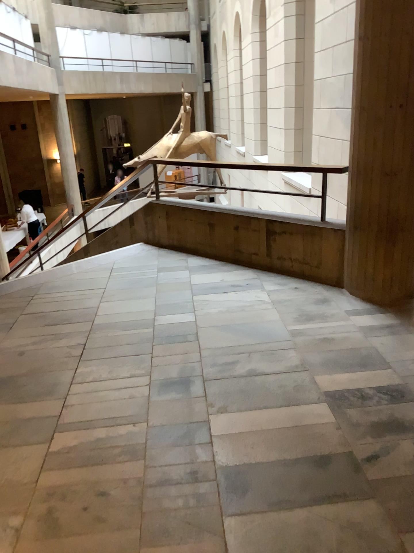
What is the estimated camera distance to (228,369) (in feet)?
8.69

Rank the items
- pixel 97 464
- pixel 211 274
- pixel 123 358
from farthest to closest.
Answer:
1. pixel 211 274
2. pixel 123 358
3. pixel 97 464

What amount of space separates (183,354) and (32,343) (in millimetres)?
1084

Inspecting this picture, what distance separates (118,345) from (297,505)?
5.35 ft

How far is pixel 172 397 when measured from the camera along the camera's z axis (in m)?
2.43

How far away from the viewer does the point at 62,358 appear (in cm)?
291

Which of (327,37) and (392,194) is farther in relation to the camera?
(327,37)

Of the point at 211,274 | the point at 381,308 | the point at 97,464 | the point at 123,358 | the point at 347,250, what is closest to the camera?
the point at 97,464

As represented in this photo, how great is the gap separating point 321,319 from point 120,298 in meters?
1.62

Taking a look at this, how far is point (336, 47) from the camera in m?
3.18

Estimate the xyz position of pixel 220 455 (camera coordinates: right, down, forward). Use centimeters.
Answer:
(6, 80, 200)

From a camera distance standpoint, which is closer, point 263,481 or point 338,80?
point 263,481

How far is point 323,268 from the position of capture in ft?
12.3

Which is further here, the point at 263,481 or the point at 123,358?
the point at 123,358

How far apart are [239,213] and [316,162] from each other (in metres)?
0.96

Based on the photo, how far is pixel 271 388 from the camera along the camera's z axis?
8.00 feet

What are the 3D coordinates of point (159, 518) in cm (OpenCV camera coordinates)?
(-17, 92, 171)

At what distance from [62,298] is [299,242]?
2046 mm

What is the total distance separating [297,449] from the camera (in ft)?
6.57

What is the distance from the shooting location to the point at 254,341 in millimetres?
2938

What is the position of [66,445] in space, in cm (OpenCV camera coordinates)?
(-65, 81, 213)

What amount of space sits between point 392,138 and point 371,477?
2079 millimetres

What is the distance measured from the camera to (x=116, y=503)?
5.89 ft
